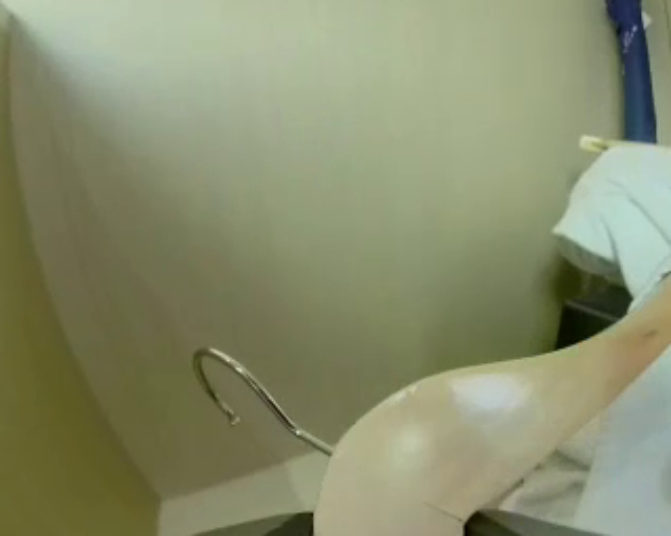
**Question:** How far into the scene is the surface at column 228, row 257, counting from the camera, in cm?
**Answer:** 31.2

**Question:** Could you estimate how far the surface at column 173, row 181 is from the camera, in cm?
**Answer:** 28.4

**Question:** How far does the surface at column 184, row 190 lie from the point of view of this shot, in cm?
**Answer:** 28.8

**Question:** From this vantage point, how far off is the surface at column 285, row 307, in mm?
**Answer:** 341

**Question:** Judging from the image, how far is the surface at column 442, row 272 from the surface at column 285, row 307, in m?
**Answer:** 0.206

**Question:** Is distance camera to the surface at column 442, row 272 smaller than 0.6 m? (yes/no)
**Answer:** yes

